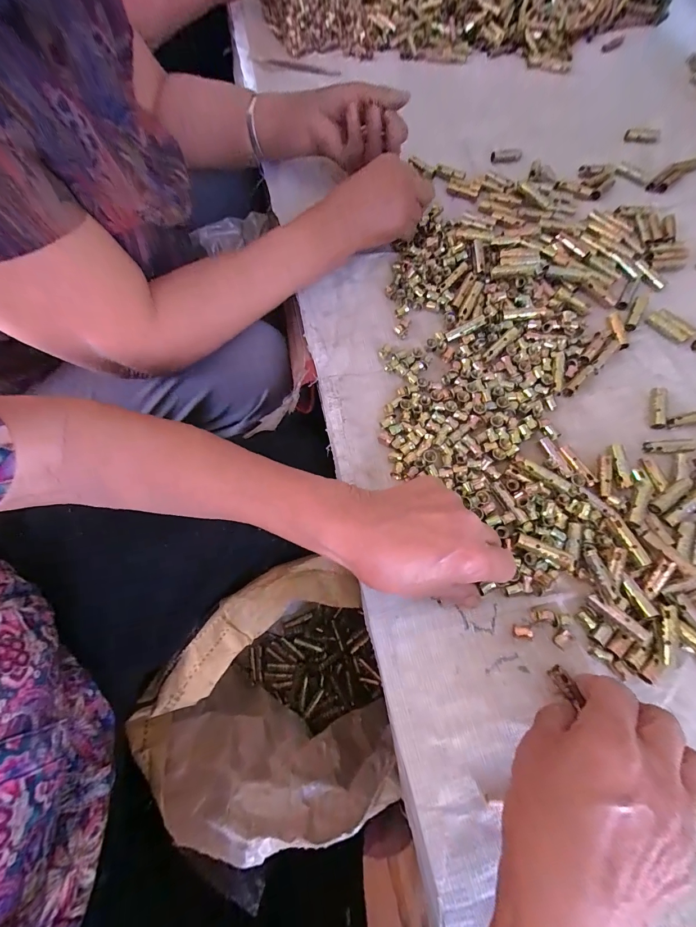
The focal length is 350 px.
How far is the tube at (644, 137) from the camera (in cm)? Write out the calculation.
Edge pixels: (624, 135), (660, 137)
Real size ≈ 5.1 cm
Size in the image = √((660 - 624)² + (137 - 135)²) = 36 px
Distance from the camera = focal length · real size / size in the image = 350 · 5.1 / 36 = 49.6 cm
